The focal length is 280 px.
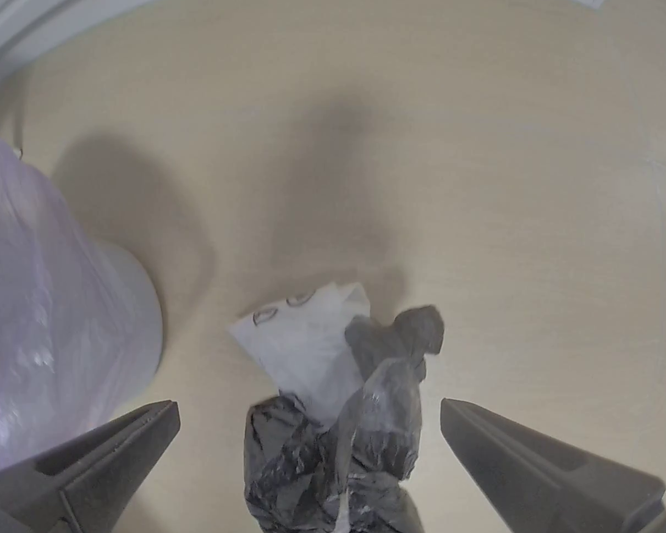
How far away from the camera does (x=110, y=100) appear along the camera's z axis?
29.1cm

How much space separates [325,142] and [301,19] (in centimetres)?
18.1

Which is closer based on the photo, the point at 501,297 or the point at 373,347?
the point at 373,347

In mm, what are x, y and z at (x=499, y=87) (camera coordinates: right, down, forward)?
(175, -182, 245)

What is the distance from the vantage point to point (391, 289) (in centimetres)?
23.8

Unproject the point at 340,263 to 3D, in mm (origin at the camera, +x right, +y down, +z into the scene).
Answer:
(6, -2, 244)

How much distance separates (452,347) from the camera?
229mm

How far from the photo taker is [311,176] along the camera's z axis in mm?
253

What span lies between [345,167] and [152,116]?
248mm

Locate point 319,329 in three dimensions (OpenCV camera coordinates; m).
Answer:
(-0.008, 0.040, 0.180)

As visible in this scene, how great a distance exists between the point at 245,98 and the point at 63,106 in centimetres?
35.6

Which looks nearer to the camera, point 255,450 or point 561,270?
point 255,450

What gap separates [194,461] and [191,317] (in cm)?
15.5

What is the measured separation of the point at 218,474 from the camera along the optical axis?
0.772 ft

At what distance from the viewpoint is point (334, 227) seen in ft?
0.809

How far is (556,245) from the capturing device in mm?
228

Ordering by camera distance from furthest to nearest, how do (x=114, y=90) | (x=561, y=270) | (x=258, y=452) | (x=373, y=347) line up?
(x=114, y=90) > (x=561, y=270) > (x=373, y=347) > (x=258, y=452)

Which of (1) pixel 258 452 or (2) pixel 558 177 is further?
(2) pixel 558 177

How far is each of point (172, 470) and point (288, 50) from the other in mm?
481

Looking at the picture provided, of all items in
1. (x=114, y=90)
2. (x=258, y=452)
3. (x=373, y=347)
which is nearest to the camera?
(x=258, y=452)

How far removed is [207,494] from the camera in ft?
0.768

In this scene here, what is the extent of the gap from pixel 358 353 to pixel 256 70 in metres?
0.306

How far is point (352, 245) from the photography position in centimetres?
24.4
